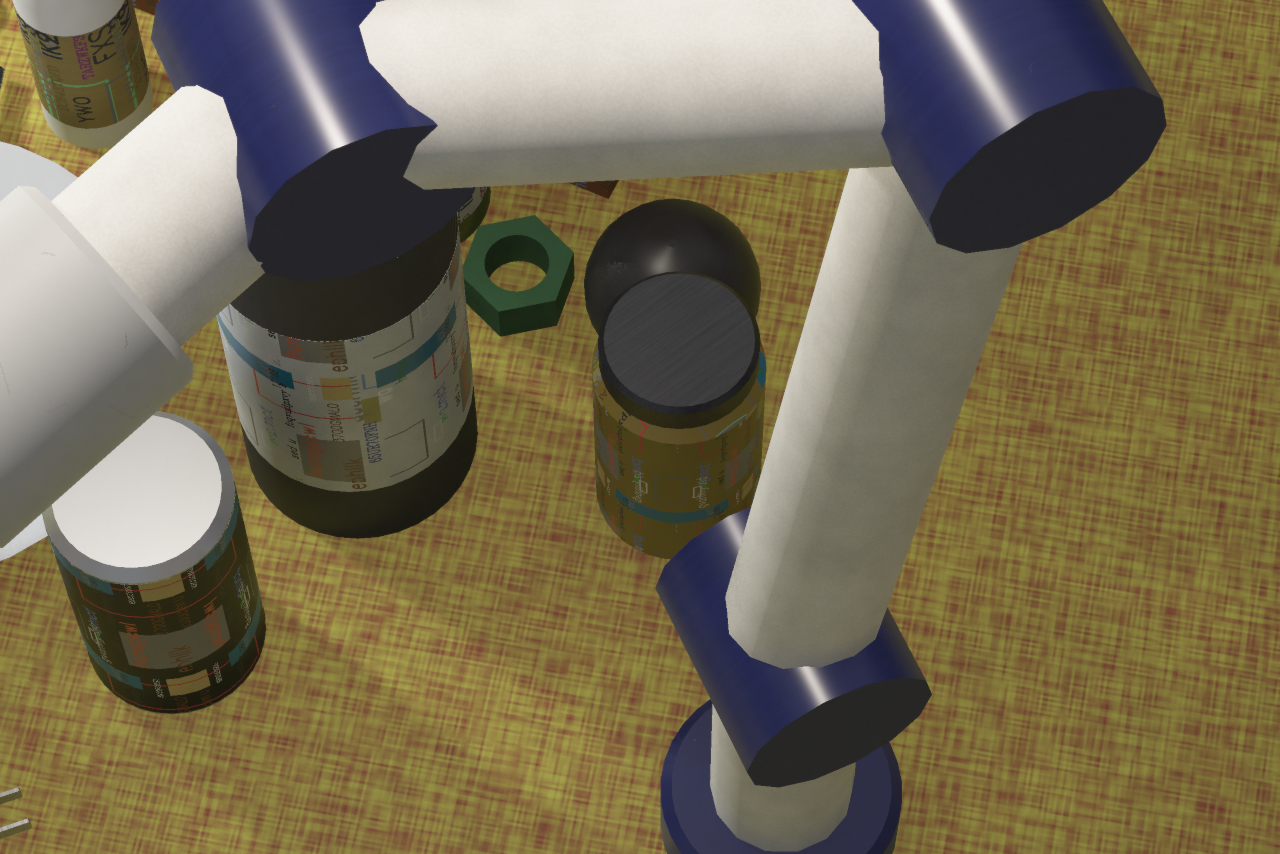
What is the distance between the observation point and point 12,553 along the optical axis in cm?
138.3

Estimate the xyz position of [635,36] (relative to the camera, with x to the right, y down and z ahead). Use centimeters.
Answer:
(-0.1, -9.7, 93.8)

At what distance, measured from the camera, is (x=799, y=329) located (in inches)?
56.99

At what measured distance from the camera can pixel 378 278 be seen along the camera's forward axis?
1.241 meters

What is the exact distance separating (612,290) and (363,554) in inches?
5.34

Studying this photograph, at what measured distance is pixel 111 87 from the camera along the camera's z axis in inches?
57.17

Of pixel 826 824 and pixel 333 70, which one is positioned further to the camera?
pixel 826 824

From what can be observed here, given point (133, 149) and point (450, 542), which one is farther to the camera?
point (450, 542)

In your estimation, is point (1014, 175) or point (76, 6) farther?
point (76, 6)

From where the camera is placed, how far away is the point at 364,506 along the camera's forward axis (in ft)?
4.541

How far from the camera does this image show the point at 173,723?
137.4 centimetres

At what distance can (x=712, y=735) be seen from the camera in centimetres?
128.1

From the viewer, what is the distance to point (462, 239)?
146.4 centimetres

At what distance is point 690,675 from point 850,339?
38.5cm

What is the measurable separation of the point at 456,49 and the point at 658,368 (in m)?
0.364

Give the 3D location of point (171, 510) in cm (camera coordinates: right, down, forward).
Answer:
(-15.9, 2.8, 127.8)

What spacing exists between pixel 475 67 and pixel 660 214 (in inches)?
17.83
